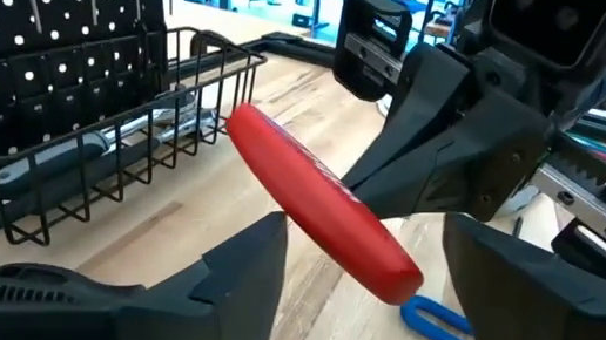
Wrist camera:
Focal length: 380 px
What depth does the camera see pixel 556,225 at? Tell me briefly.
Looks like 0.346 metres.

For my depth test, please say which of pixel 409,177 and pixel 214,228 is the farther object. Tell me briefly.
Pixel 214,228 is further.

How far does pixel 229,27 sit from pixel 479,209? Tell me briefly.
I get 0.805 metres.

Pixel 479,209 or pixel 312,294, which one's closer? Tell me briefly.
Pixel 479,209 sits closer.

What is the distance between pixel 556,225 and pixel 312,294, measured point to point? Tell me briefly.
0.255 metres or so.

